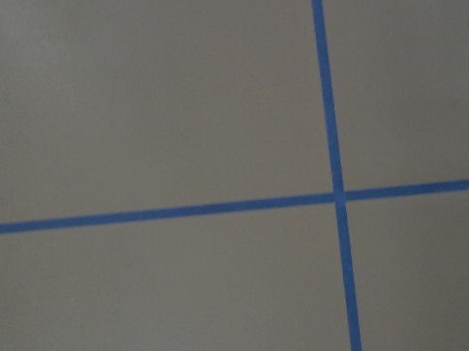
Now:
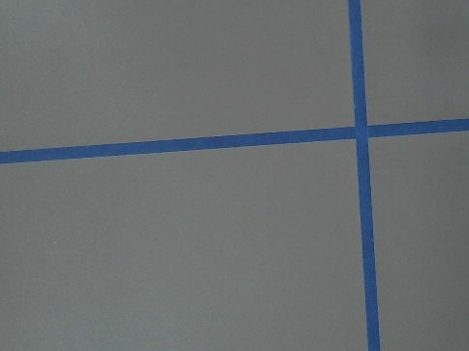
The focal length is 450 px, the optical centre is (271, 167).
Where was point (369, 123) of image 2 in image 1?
[346, 189]
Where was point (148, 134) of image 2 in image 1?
[151, 203]
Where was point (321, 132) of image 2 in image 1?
[303, 198]
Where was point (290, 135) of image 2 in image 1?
[276, 201]
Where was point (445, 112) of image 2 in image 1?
[412, 178]
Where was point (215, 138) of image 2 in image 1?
[210, 205]
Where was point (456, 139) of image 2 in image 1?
[424, 201]
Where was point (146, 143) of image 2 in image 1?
[149, 211]
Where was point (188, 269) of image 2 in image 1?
[188, 324]
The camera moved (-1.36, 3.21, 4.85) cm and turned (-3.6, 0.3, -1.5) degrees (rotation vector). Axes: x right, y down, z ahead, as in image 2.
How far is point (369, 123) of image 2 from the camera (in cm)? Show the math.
Same point in image 1: (346, 189)
Lens distortion: small
Corrected for the turn = (346, 189) rotated by (3.6, -0.3, 1.5) degrees = (343, 163)
Parallax in y = 163 - 123 = 40 px
Pixels from centre = 163 - 167 = -4 px
Depth = (focal length · move down - pixels from centre · move ahead) / parallax = (450 · 3.21 - (-4) · 4.85) / 40 = (1444.5 - (-19.4)) / 40 = 1463.9 / 40 = 36.6 cm
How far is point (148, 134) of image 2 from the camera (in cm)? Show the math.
Same point in image 1: (151, 203)
Lens distortion: small
Corrected for the turn = (151, 203) rotated by (3.6, -0.3, 1.5) degrees = (148, 172)
Parallax in y = 172 - 134 = 38 px
Pixels from centre = 172 - 167 = 5 px
Depth = (focal length · move down - pixels from centre · move ahead) / parallax = (450 · 3.21 - 5 · 4.85) / 38 = (1444.5 - 24.25) / 38 = 1420.25 / 38 = 37.4 cm
